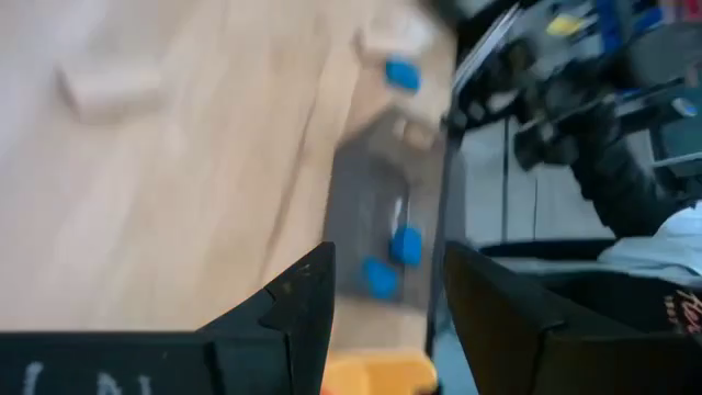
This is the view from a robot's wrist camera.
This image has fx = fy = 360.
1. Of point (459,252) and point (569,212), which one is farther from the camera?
point (569,212)
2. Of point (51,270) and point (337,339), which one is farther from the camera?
point (337,339)
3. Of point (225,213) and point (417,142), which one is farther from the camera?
point (417,142)
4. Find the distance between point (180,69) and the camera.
29.8 centimeters
